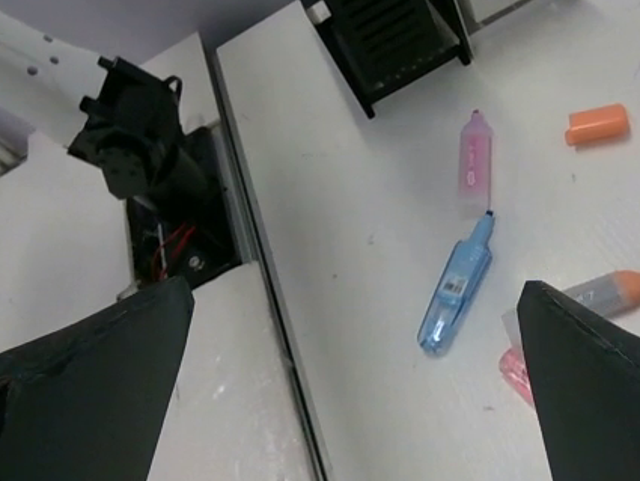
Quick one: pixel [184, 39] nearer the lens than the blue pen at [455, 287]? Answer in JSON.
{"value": false}
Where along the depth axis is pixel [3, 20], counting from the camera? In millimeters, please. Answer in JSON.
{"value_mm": 438}
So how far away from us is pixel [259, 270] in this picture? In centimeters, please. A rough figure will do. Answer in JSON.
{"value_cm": 50}
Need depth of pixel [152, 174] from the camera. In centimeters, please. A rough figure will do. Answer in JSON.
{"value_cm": 50}
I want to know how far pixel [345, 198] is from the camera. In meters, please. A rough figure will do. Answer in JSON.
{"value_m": 0.51}
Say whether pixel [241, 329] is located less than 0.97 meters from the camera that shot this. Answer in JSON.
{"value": true}
